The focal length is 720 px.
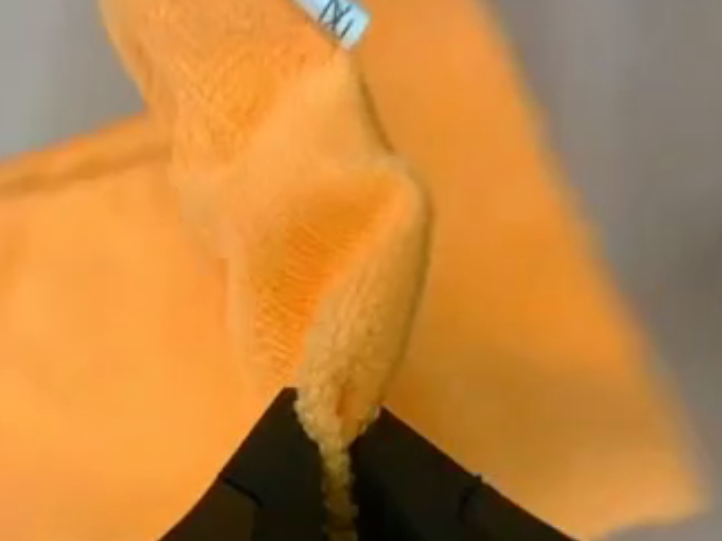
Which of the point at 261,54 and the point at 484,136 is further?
the point at 484,136

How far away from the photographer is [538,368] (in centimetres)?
21.3

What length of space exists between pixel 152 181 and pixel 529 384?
0.441 ft

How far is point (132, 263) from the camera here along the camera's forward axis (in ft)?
0.744

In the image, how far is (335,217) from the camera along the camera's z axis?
10.7cm

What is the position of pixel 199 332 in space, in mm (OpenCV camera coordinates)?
(-50, 19, 216)

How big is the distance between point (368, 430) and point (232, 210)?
44 millimetres

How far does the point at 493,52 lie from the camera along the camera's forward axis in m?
0.246

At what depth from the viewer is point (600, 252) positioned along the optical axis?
0.741ft

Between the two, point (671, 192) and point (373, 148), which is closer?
point (373, 148)

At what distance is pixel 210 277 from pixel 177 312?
15 millimetres

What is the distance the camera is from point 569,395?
21.1 centimetres

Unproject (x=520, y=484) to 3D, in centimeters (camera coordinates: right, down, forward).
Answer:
(4.3, 5.9, 20.3)

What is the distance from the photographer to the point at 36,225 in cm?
23.4

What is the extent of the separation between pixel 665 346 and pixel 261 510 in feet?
0.582

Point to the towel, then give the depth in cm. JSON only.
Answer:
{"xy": [52, 372], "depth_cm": 21.9}

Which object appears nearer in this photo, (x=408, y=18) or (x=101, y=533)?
(x=101, y=533)

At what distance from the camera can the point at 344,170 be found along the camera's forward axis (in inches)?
4.24
